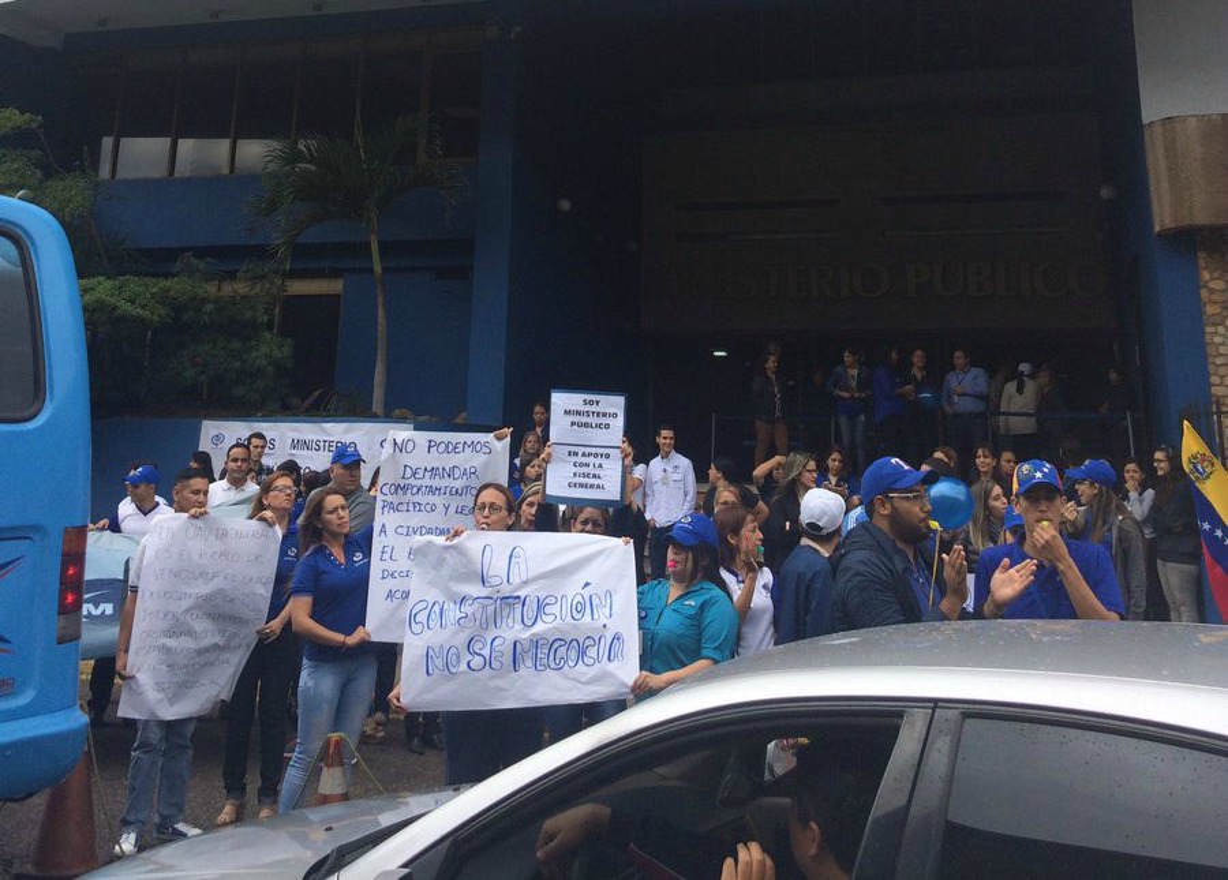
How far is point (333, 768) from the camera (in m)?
3.893
